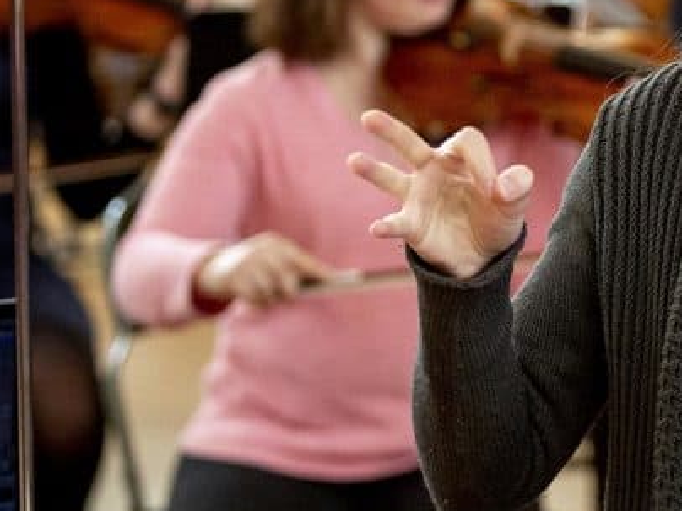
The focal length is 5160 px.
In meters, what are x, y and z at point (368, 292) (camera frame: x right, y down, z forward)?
(0.03, 0.04, 5.84)

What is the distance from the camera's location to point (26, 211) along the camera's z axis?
3.51 meters

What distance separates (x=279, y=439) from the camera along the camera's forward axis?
19.0 feet

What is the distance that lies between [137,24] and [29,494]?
429 centimetres

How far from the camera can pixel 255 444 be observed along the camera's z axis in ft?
19.0

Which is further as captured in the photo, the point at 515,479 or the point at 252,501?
the point at 252,501

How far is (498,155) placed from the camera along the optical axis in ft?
20.3

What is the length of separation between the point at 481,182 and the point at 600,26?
5.00 metres

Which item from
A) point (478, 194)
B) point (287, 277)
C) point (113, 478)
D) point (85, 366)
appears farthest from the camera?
point (113, 478)

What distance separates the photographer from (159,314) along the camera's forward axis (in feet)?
18.8

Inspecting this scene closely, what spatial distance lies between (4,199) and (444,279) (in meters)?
3.93

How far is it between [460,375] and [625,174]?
276 millimetres

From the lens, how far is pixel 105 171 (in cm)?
734

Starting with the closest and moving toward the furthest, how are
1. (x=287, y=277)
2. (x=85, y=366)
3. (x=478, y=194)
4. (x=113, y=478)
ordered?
1. (x=478, y=194)
2. (x=287, y=277)
3. (x=85, y=366)
4. (x=113, y=478)

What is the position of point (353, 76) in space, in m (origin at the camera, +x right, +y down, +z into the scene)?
(0.01, -0.21, 6.08)

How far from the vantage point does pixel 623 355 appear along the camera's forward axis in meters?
3.48

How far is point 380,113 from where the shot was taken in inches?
127

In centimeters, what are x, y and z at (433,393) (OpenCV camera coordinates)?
(6, 9, 337)

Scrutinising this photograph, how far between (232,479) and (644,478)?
90.8 inches

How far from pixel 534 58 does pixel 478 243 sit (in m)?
3.18

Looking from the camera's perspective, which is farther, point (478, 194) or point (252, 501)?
point (252, 501)

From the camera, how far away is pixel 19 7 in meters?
3.49
